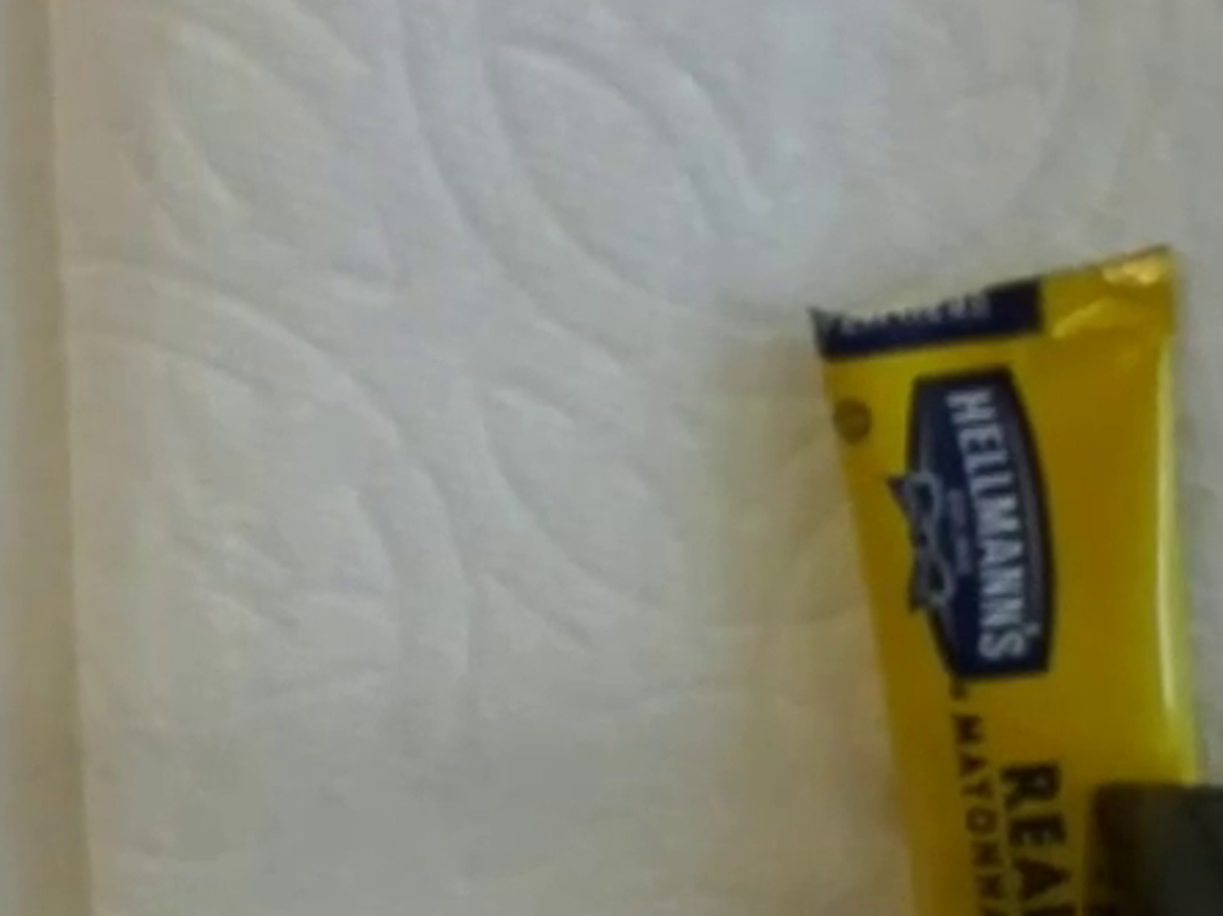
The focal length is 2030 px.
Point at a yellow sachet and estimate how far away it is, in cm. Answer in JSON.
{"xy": [1005, 383], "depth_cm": 16.3}
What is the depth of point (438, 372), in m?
0.168
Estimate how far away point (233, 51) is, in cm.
15.9
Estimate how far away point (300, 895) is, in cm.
18.7
